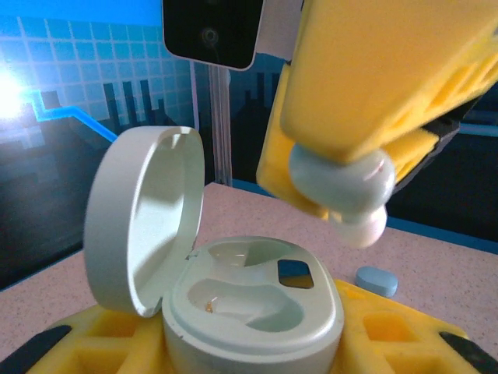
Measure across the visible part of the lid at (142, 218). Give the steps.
Real span ≈ 3.6 cm
Endpoints: (127, 312), (158, 126)
Span in pixels = √((158 - 127)² + (312 - 126)²) = 189 px
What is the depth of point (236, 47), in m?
0.133
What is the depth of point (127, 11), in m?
0.590
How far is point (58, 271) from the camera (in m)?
0.524
